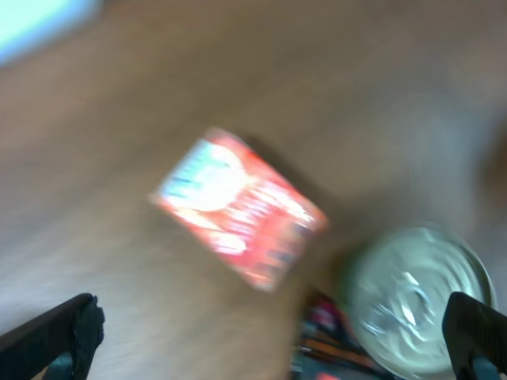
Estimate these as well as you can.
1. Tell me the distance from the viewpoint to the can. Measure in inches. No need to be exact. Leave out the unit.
7
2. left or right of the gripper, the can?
right
